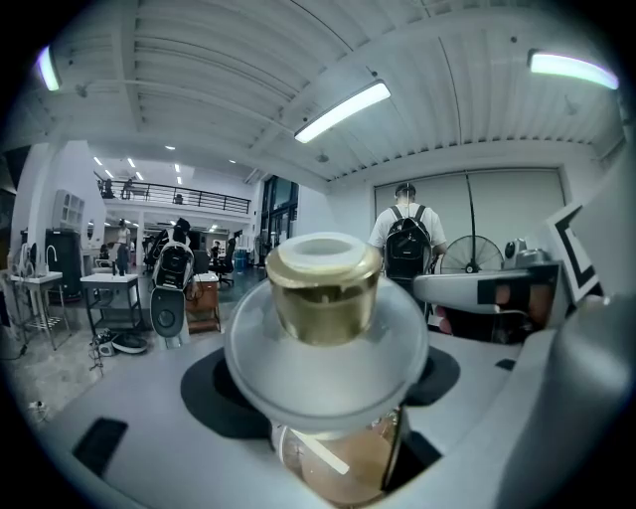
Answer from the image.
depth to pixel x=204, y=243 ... 2.79 metres
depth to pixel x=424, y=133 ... 1.52 metres
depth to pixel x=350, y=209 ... 3.12 metres
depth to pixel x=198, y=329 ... 1.57 metres
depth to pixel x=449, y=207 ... 1.93 metres
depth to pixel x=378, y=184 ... 2.74 metres
